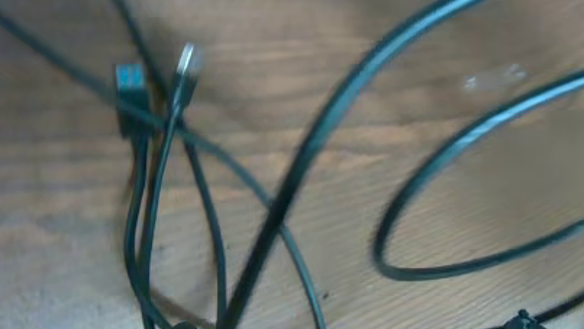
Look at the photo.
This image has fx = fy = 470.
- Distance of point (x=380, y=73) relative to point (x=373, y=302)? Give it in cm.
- about 16.2 cm
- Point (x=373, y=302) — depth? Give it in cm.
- about 29.7 cm
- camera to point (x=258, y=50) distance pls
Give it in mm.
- about 301 mm
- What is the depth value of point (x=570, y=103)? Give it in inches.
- about 17.4 in
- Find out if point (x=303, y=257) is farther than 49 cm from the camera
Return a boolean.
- false
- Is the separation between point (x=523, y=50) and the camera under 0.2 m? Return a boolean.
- false
